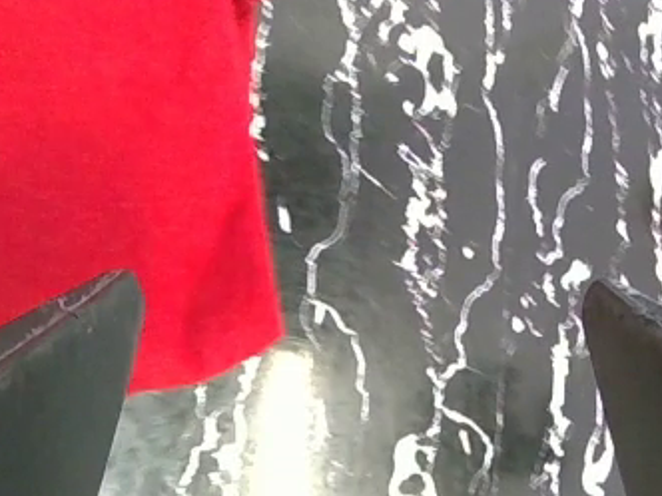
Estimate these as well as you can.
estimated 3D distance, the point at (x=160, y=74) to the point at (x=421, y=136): 14 cm.
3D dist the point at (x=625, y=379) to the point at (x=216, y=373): 17 cm.
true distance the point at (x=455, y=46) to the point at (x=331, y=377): 17 cm.
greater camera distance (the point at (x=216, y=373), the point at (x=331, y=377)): The point at (x=331, y=377).
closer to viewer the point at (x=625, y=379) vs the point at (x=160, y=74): The point at (x=625, y=379).
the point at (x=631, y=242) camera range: 45 cm.
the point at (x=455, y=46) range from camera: 38 cm.
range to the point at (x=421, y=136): 36 cm.
